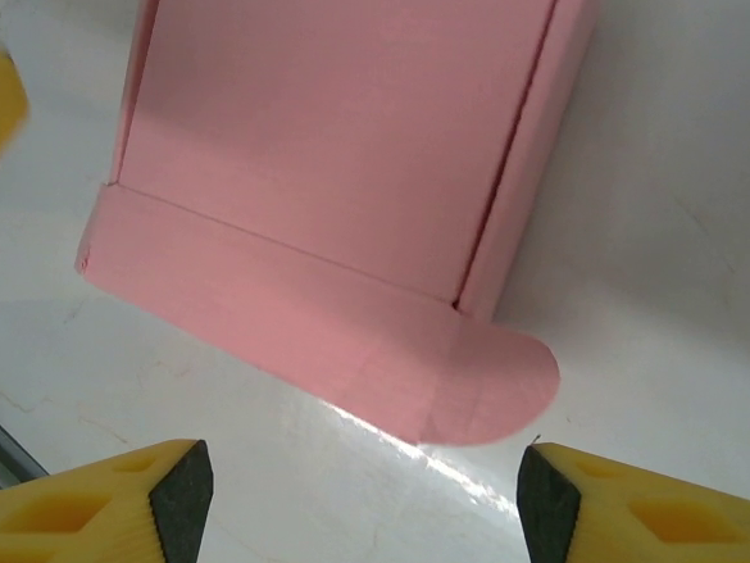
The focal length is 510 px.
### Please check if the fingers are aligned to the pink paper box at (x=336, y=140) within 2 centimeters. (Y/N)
N.

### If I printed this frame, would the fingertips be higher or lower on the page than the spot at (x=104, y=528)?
Higher.

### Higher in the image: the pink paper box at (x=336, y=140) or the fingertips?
The pink paper box at (x=336, y=140).

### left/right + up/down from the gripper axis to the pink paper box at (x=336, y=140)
9 millimeters to the left, 43 millimeters up.

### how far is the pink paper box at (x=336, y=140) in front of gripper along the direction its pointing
Around 85 millimeters.

